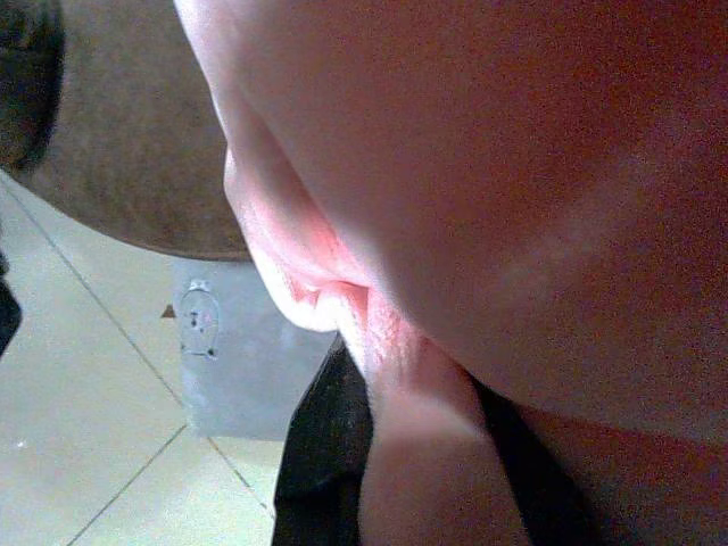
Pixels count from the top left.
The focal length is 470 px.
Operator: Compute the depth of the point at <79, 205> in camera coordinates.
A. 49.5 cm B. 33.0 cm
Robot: B
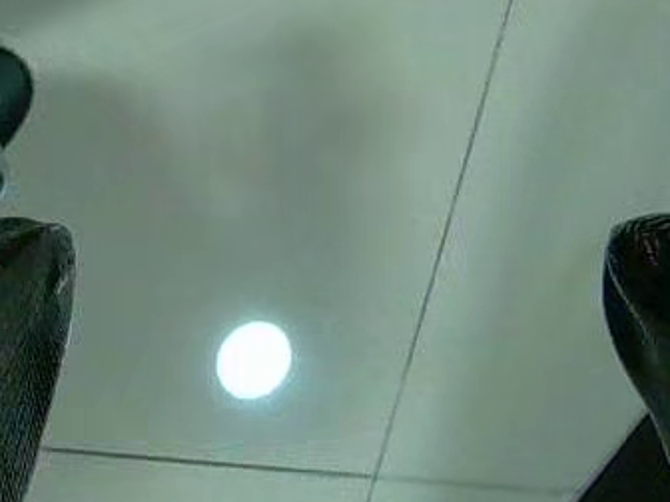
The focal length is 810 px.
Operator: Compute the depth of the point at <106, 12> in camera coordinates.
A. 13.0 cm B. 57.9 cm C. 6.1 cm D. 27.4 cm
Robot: B
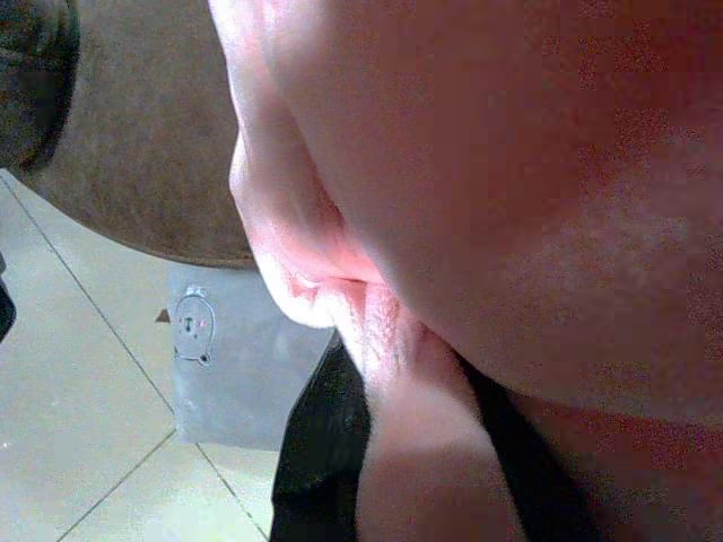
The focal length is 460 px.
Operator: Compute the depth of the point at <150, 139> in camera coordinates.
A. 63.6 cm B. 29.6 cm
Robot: B
